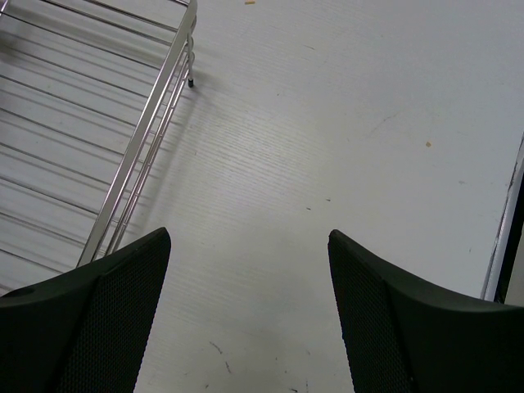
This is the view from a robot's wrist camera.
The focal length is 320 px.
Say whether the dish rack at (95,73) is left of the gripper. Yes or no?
Yes.
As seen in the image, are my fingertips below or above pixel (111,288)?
Above.
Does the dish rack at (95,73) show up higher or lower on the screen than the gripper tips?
Higher.
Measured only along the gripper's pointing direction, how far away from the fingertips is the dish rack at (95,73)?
~234 mm.
